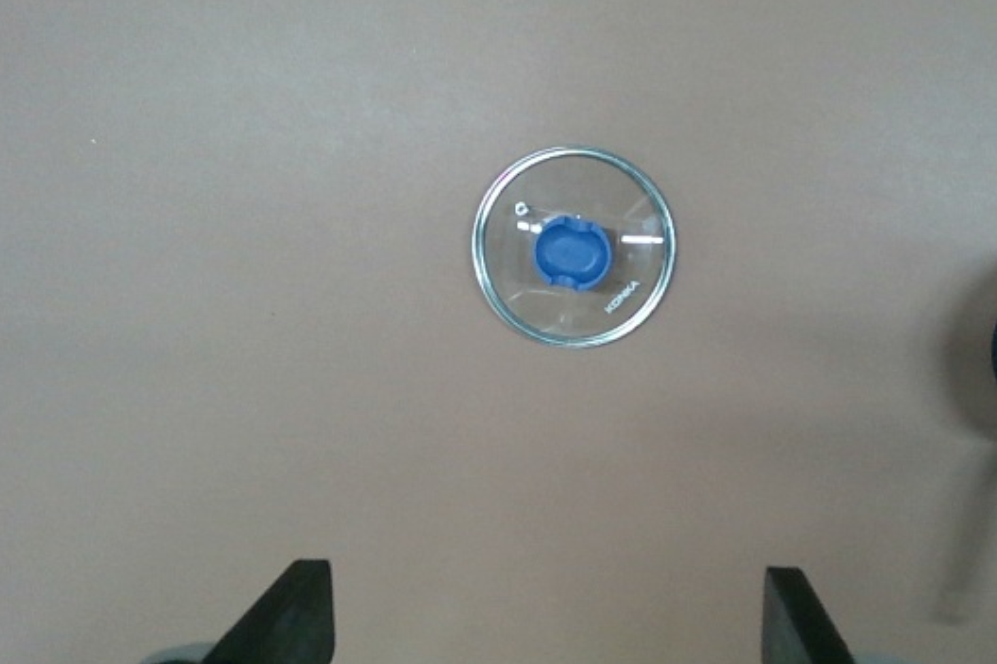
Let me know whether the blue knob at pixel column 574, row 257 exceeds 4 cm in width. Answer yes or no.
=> yes
